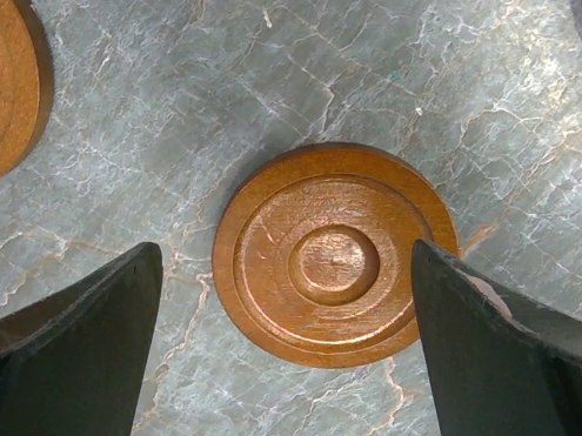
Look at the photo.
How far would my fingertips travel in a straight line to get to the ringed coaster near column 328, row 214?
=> ~0.070 m.
